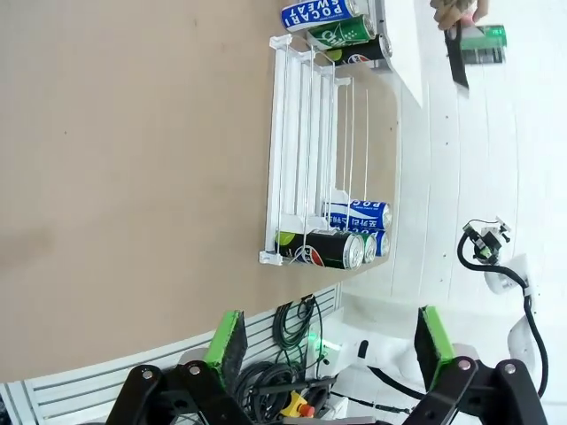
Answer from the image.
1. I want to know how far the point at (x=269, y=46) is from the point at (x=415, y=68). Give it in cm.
My estimate is 117.6 cm.
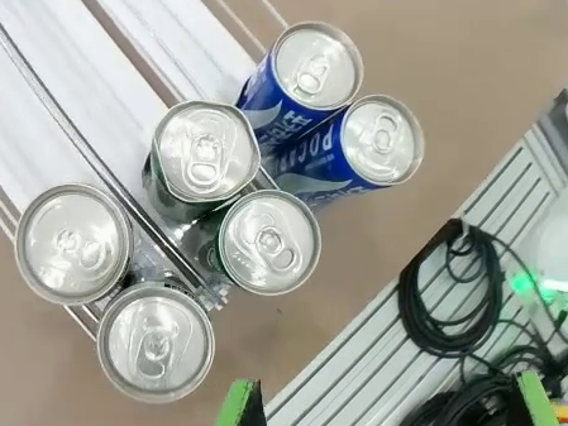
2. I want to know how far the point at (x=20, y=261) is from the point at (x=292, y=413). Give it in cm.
My estimate is 41.1 cm.
